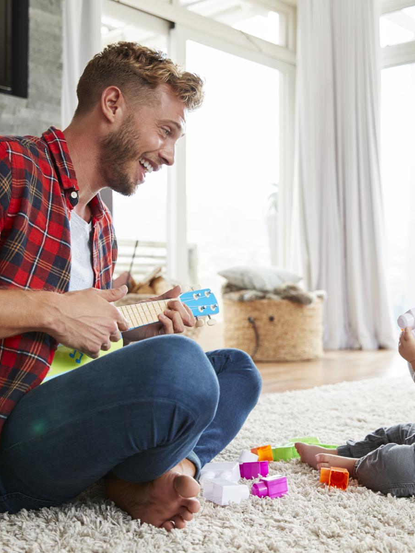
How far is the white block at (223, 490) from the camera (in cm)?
121.5
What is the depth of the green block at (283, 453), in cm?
153.6
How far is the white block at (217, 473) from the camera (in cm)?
134.6
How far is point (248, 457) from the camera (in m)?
1.458
